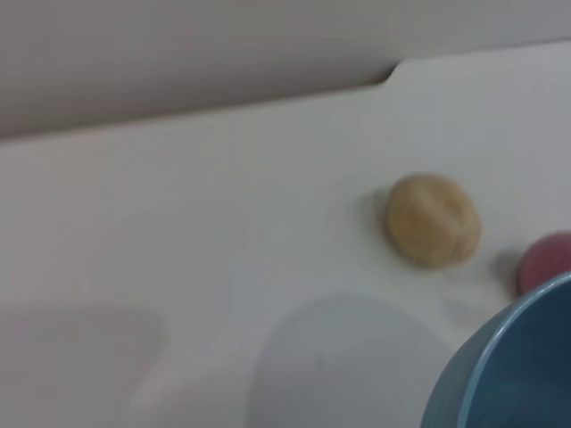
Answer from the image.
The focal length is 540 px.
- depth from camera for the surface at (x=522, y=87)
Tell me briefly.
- From where the picture was taken, the surface at (x=522, y=87) is about 56.2 cm away.
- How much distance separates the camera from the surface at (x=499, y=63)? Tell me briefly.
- The camera sees the surface at (x=499, y=63) at a depth of 57.4 cm.
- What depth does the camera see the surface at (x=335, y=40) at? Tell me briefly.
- Measured from the camera, the surface at (x=335, y=40) is 41.3 cm away.
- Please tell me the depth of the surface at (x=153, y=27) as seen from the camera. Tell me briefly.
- The surface at (x=153, y=27) sits 31.9 cm from the camera.
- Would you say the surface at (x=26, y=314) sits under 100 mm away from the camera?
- No.
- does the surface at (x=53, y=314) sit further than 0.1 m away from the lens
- Yes.
